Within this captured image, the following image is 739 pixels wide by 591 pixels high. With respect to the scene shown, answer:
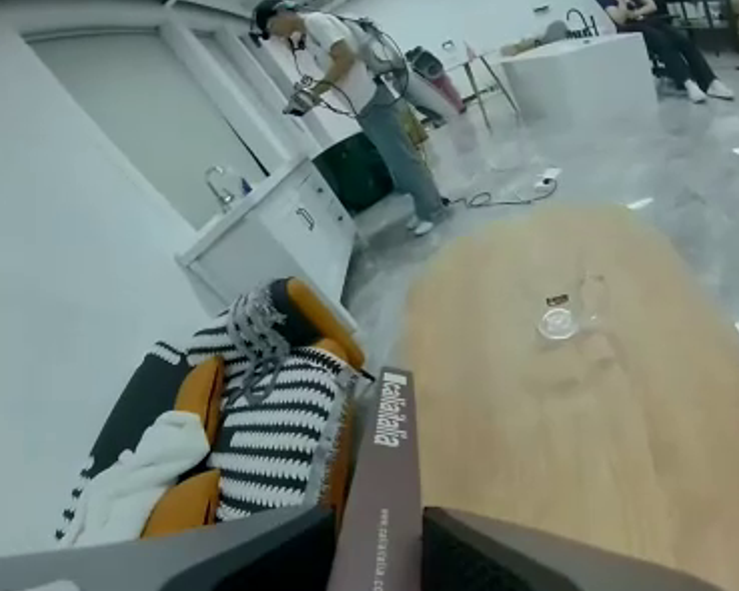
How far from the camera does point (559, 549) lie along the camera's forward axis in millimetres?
53

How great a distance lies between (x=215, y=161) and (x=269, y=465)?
2263 millimetres

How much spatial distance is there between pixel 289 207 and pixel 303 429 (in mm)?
1075

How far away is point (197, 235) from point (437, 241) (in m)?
1.229

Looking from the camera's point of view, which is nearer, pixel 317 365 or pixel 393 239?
pixel 317 365

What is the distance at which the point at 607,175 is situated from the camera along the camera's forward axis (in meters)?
1.252

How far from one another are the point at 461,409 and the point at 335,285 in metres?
1.176

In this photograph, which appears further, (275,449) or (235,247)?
(235,247)

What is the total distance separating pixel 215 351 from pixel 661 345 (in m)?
1.100

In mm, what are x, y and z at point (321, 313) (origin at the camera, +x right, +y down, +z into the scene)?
(-140, 50, 879)

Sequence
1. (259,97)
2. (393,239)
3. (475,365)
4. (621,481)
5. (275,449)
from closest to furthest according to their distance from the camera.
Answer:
(621,481), (475,365), (275,449), (393,239), (259,97)

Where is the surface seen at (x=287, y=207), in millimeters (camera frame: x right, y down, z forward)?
(-374, -411, 1391)

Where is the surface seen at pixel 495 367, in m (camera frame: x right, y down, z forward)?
(0.171, 0.093, 0.381)

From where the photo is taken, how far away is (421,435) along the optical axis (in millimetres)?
362

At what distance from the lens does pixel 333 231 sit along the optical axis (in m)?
1.735

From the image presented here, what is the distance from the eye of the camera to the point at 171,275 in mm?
1216

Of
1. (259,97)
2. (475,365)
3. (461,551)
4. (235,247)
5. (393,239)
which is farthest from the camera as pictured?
(259,97)

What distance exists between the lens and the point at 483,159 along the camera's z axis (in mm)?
2244

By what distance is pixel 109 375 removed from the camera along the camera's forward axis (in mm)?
822

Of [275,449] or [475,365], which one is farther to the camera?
[275,449]

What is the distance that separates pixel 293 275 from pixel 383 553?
4.210 ft

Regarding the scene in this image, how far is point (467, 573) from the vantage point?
2.36 inches

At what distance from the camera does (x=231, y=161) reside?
229.4cm
